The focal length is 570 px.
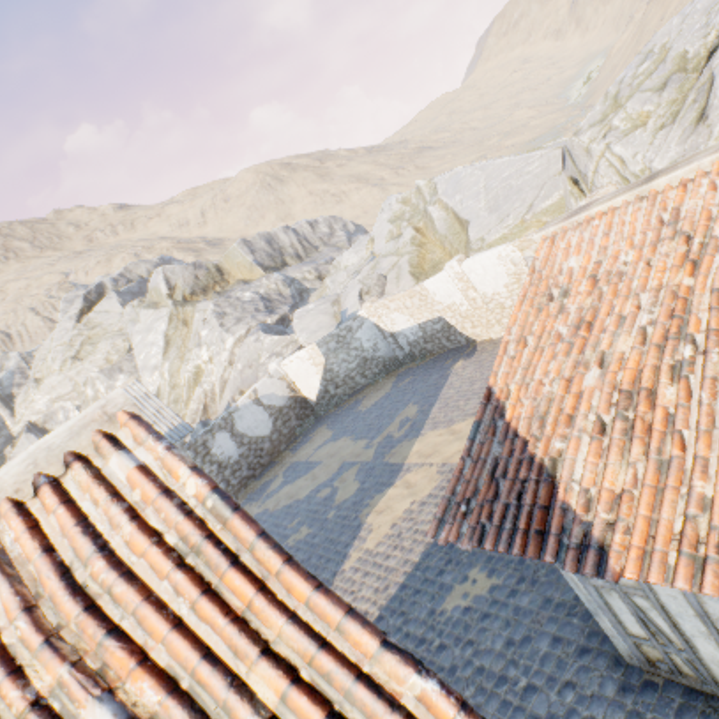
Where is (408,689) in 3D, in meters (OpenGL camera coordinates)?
(0.25, -1.48, -2.69)

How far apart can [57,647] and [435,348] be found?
2113 centimetres

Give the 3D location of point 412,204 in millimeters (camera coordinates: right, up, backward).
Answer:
(3308, 9439, -33051)

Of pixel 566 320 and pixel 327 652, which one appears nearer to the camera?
pixel 327 652

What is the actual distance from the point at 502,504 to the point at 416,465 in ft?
34.4

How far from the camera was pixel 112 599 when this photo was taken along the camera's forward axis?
318cm

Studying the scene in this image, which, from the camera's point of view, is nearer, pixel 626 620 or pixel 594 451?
pixel 594 451

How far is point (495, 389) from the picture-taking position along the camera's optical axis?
642cm

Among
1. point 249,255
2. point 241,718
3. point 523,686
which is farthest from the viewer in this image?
point 249,255

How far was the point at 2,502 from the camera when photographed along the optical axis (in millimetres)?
3569

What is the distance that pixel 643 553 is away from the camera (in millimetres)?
3796

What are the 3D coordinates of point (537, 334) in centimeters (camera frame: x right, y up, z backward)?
(205, 30, -623)

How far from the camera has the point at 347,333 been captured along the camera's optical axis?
26.2 meters

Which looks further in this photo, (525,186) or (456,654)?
(525,186)

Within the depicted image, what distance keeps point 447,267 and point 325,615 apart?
1748 centimetres

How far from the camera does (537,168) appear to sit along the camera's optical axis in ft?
67.2

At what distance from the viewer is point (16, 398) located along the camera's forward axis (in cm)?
5312

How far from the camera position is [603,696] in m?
6.70

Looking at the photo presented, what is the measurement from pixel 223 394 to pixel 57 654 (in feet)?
110

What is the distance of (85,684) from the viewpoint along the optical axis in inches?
113

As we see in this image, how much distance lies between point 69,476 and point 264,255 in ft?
149

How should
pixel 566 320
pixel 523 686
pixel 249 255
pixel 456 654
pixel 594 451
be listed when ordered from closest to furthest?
pixel 594 451 → pixel 566 320 → pixel 523 686 → pixel 456 654 → pixel 249 255

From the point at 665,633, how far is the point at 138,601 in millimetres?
5311
